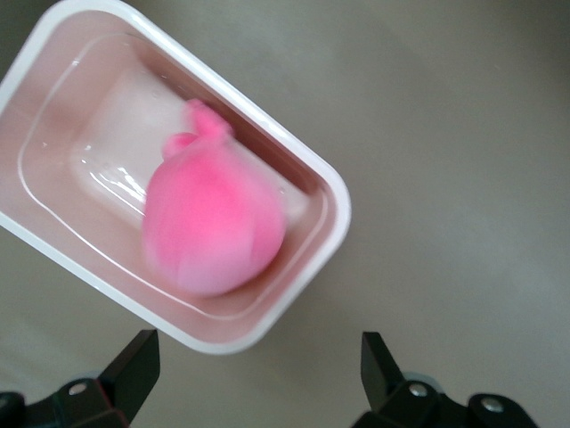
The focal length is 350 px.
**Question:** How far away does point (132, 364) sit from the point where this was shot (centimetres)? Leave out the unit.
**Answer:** 12.3

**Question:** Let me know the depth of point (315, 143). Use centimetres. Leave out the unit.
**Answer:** 46.4

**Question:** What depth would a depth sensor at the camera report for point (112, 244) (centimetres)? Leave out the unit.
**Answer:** 42.3

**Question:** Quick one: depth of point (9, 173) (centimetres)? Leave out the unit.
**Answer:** 37.8

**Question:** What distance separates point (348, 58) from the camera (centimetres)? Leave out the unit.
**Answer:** 44.4

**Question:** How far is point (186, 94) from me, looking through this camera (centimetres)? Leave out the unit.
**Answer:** 43.9

